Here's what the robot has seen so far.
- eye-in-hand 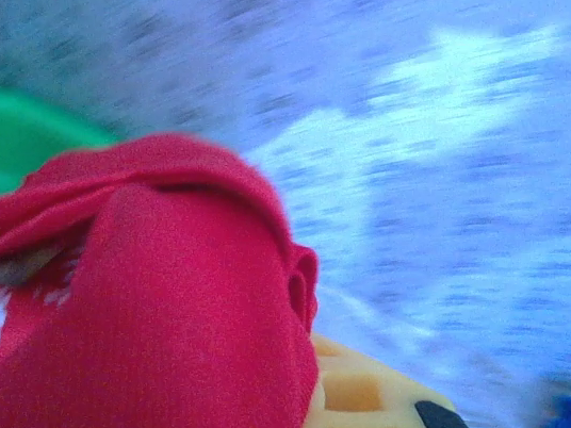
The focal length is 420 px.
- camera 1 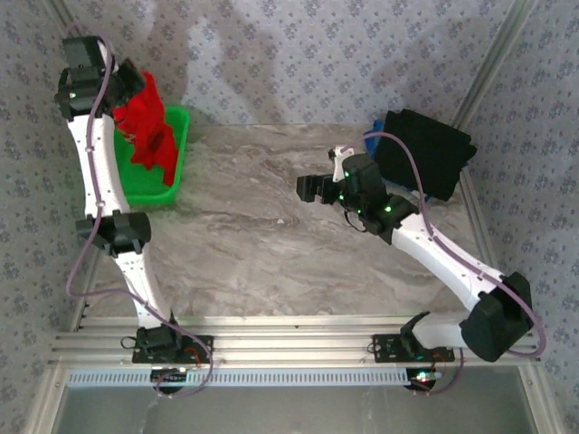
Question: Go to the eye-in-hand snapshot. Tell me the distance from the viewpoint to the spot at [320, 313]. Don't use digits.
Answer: Fifty-six centimetres.

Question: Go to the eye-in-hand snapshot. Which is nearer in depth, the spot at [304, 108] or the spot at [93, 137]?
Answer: The spot at [304, 108].

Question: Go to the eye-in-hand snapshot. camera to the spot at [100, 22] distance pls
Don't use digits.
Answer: Thirty-one centimetres.

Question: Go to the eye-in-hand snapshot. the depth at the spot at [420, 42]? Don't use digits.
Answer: Twenty-seven centimetres.

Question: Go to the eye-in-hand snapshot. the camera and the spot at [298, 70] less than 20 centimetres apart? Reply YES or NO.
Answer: NO.

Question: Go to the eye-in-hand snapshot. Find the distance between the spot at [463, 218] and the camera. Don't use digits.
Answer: Forty-one centimetres.

